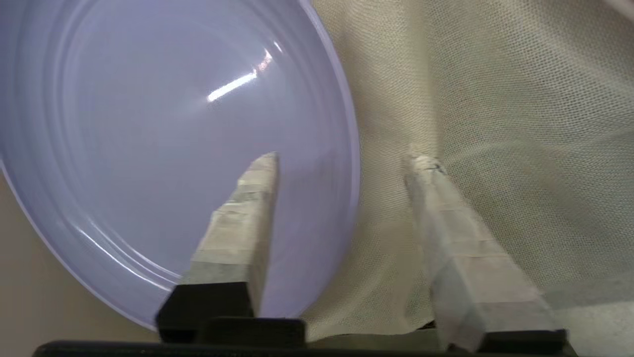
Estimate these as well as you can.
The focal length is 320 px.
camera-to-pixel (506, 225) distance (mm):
113
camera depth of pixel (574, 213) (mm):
112
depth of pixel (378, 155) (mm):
119
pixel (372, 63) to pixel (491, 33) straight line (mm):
37
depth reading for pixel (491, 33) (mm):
95
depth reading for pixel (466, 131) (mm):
106
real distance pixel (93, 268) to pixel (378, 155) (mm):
167
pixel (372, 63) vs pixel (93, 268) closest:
pixel (372, 63)
